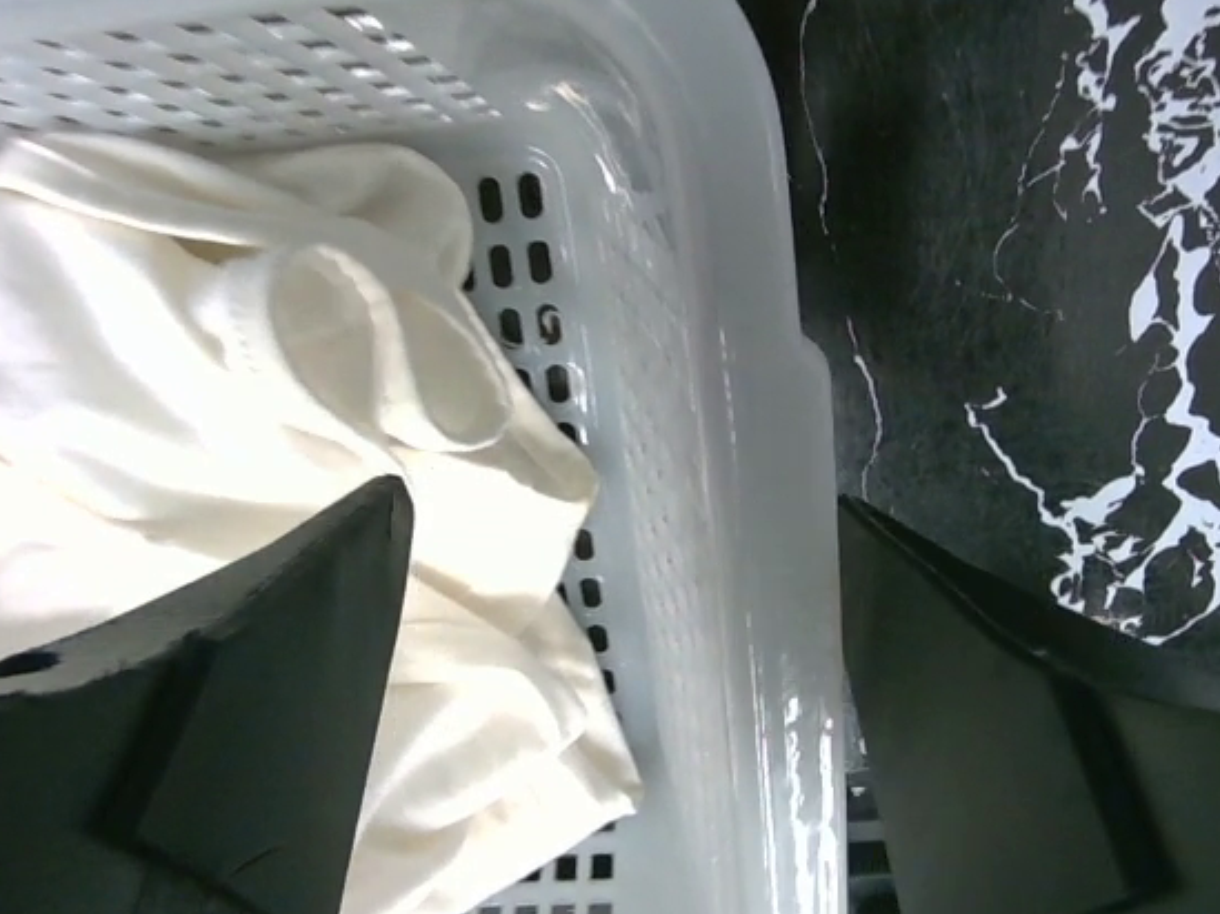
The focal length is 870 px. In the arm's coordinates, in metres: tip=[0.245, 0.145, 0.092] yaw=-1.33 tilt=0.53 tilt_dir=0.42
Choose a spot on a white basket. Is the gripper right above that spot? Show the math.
White basket: pixel (510, 18)
Spot straight below the gripper: (645, 379)
Offset right in the image ≈ -0.010 m
Offset up in the image ≈ 0.078 m
Image right, in the arm's axes = (cos(yaw), sin(yaw)) = (cos(-1.33), sin(-1.33)) = (0.238, -0.971)
Image up, in the arm's axes = (-sin(yaw), cos(yaw)) = (0.971, 0.238)
Move = offset right × image right + offset up × image up = -0.010 × (0.238, -0.971) + 0.078 × (0.971, 0.238) = (0.073, 0.028) m
New position = tip + move = (0.245, 0.145) + (0.073, 0.028) = (0.318, 0.173) m
Distance to move = √(0.073² + 0.028²) = 0.078 m
Lined up (within 0.02 m)? 0.078 ≥ 0.02, so no
